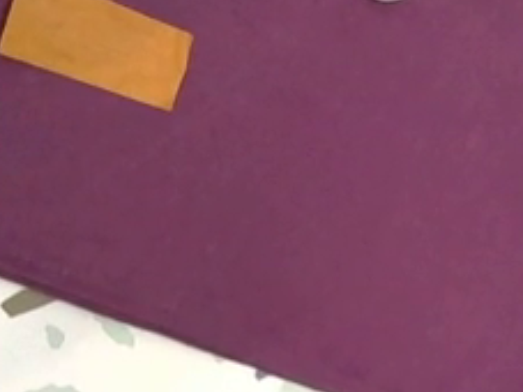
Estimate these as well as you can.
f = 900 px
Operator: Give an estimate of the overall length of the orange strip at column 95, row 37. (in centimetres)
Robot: 5.4 centimetres
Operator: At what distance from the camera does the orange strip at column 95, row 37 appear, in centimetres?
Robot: 26.0 centimetres
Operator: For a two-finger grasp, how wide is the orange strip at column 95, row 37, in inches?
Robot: 1.0 inches
